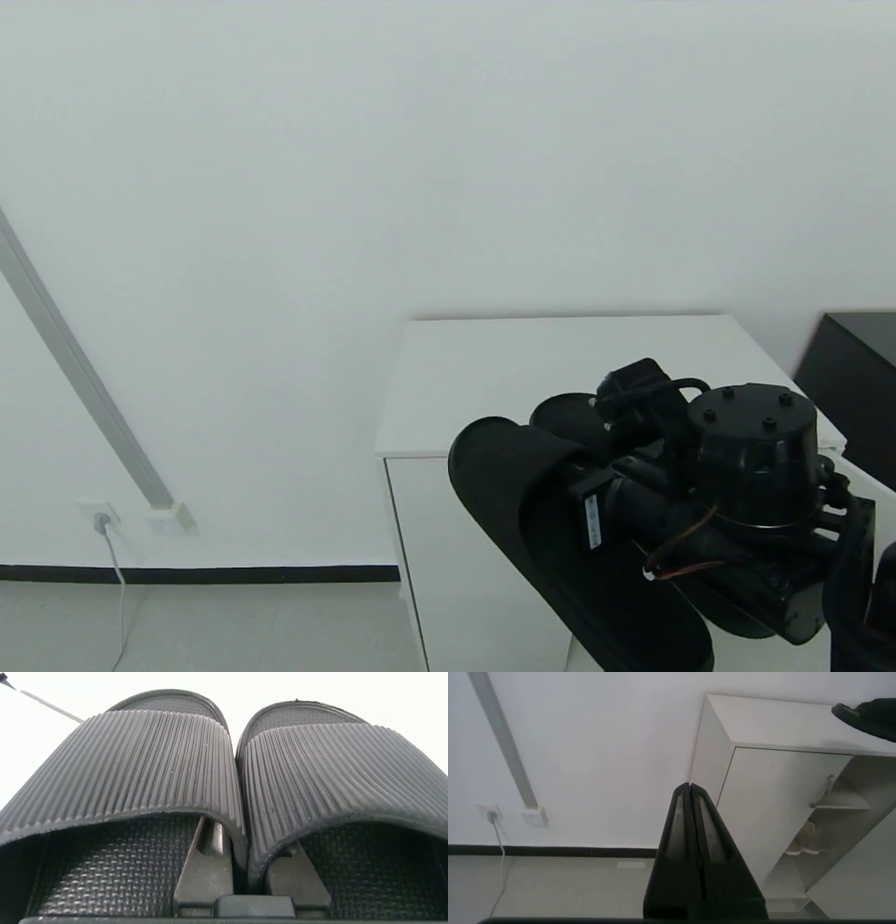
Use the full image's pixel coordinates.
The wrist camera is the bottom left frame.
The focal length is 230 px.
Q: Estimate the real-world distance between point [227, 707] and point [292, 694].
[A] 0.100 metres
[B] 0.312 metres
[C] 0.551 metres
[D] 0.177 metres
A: A
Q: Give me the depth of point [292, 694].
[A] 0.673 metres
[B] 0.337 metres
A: B
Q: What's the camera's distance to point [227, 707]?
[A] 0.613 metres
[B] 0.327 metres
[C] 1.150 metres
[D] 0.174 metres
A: B
